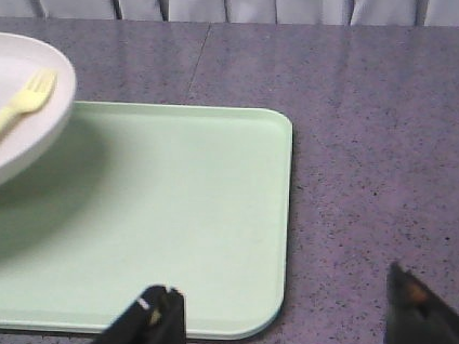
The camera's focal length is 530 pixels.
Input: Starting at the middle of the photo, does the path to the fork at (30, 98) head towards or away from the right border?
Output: away from
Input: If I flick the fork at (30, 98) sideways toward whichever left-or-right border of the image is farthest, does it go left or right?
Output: right
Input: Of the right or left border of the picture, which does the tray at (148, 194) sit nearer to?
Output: left
